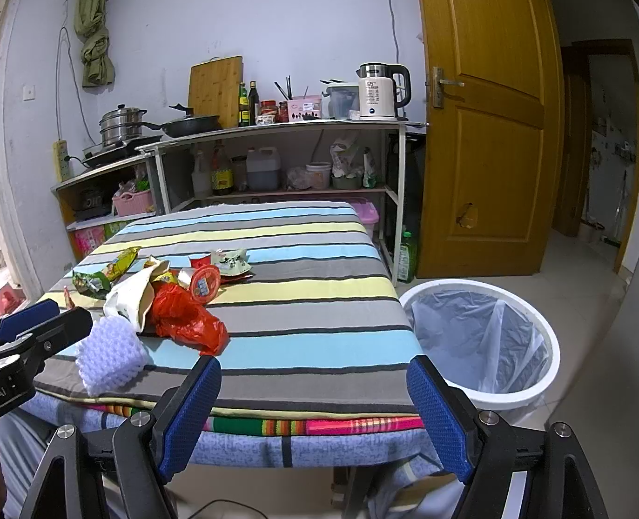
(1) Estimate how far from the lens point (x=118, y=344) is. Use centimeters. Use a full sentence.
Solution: Seen from the camera, point (x=118, y=344) lies at a depth of 19.4 cm.
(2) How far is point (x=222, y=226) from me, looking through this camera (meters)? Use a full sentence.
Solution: From the lens, point (x=222, y=226) is about 0.559 m away.
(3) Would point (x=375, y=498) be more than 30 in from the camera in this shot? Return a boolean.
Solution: false
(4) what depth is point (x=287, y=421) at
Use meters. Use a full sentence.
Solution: Point (x=287, y=421) is at a depth of 0.176 m.
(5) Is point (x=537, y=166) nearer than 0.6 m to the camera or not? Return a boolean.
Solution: false
